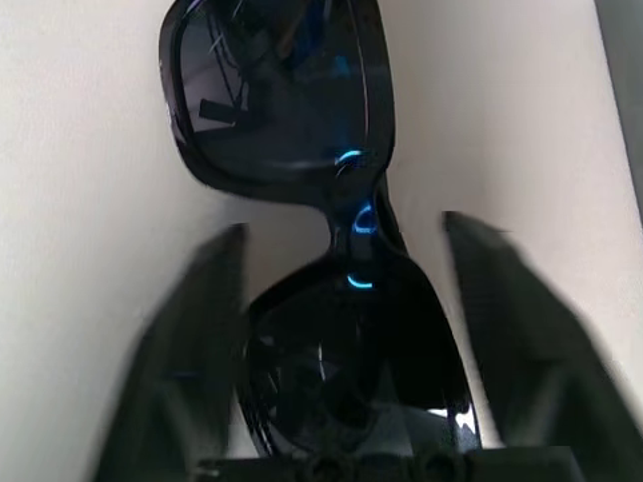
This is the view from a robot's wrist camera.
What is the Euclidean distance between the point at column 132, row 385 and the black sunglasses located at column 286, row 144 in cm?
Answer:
5.9 cm.
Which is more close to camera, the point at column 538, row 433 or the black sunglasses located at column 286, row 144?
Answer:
The point at column 538, row 433.
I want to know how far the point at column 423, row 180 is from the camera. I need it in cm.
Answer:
13.6 cm.
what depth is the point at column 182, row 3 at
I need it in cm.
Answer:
12.3 cm.
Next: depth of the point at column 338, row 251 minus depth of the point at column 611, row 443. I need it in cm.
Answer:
4.0 cm.
